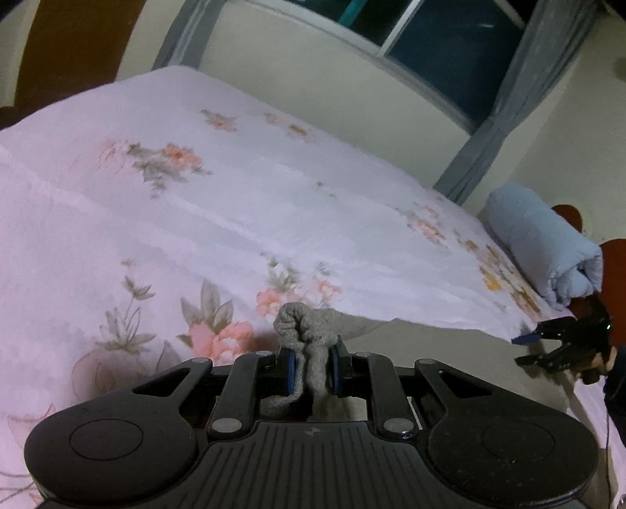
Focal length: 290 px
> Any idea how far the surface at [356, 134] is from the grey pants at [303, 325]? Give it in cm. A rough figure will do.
~152 centimetres.
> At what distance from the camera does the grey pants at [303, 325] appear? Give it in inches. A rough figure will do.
~6 inches.
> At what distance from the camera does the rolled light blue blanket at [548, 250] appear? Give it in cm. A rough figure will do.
~82 centimetres.
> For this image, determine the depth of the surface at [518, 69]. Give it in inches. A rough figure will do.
~42 inches.
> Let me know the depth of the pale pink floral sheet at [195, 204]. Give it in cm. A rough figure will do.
~28 centimetres.
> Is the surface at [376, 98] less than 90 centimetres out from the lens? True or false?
False.
